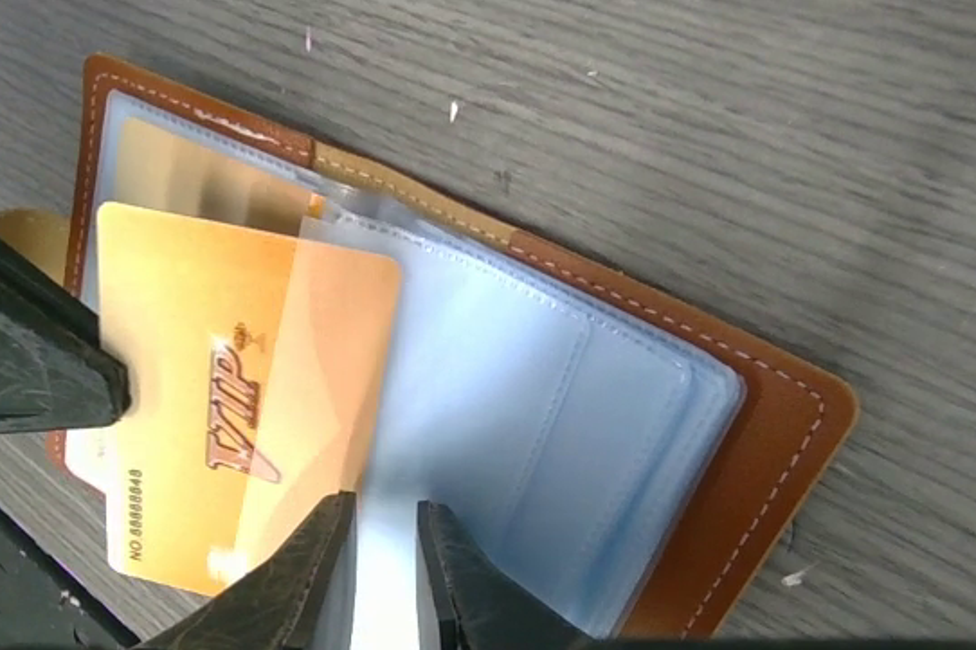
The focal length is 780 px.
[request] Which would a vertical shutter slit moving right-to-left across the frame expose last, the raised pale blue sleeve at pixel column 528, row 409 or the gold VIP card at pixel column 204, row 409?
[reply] The gold VIP card.
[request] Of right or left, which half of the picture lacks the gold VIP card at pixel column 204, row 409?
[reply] Right.
